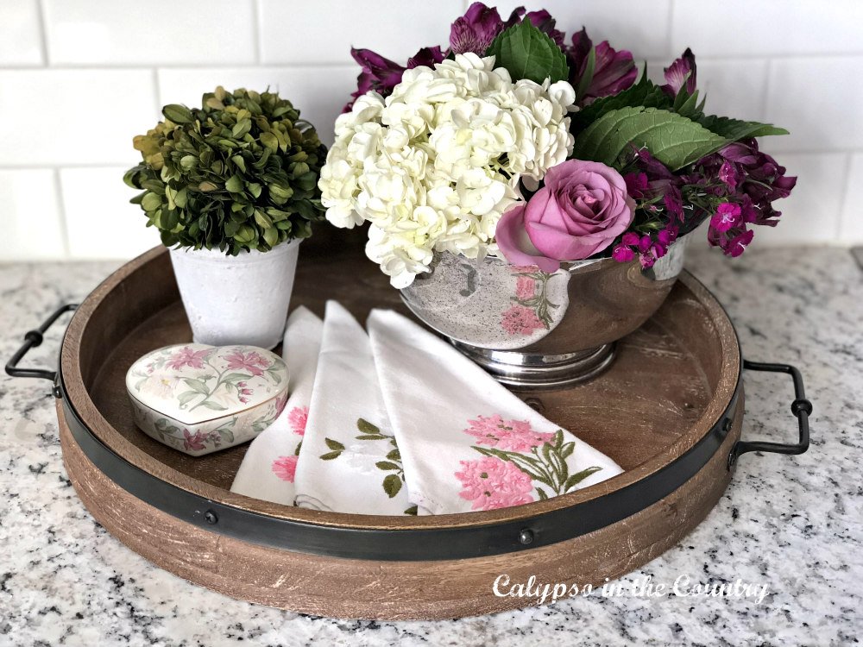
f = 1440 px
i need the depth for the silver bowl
about 37 inches
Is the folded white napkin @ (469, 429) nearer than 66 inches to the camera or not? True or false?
true
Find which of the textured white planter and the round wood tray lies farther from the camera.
the textured white planter
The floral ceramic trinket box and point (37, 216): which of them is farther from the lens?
point (37, 216)
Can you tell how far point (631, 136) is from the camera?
about 36 inches
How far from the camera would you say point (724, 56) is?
about 46 inches
